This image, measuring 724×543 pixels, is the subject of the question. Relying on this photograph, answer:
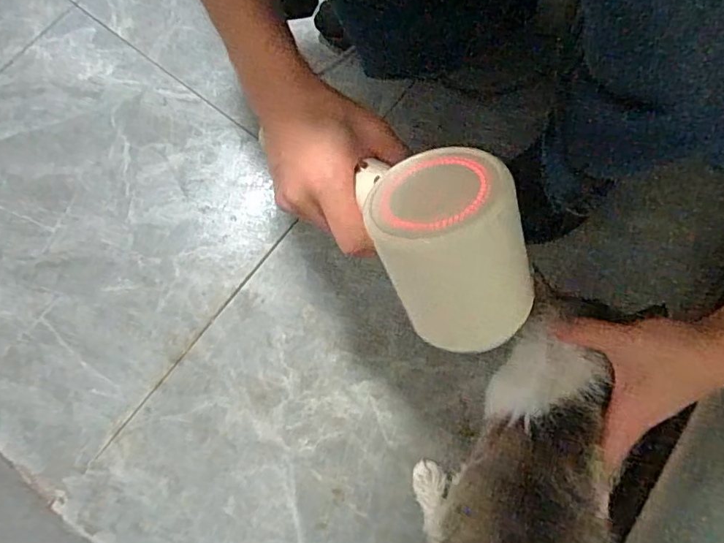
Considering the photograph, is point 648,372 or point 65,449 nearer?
point 648,372

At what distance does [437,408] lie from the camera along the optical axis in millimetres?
530

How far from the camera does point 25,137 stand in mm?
585

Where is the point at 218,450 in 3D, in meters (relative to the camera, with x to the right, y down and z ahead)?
(-0.134, 0.165, 0.526)

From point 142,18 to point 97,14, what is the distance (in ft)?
0.172

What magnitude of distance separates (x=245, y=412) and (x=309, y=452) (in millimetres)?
72

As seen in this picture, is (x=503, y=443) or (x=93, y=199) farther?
(x=93, y=199)

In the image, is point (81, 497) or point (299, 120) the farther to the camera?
point (81, 497)

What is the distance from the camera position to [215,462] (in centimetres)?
52.5

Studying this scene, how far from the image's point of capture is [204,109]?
0.597 m

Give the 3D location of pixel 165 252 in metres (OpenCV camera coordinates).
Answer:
(-0.204, -0.022, 0.563)

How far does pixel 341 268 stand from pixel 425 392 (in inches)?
5.77

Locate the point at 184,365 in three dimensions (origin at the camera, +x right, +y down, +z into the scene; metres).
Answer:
(-0.175, 0.090, 0.545)

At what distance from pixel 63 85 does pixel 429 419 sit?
0.539 meters

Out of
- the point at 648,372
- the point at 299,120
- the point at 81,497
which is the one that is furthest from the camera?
the point at 81,497

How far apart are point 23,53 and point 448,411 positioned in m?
0.612

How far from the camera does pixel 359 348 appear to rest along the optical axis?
1.782 feet

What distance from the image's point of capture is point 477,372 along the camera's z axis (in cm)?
53.1

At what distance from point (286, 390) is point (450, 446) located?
16.4 cm

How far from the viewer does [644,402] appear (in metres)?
0.353

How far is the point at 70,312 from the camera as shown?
0.554 metres

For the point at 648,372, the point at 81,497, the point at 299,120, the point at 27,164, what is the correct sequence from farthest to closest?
the point at 27,164 > the point at 81,497 > the point at 648,372 > the point at 299,120

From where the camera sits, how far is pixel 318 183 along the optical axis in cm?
29.5
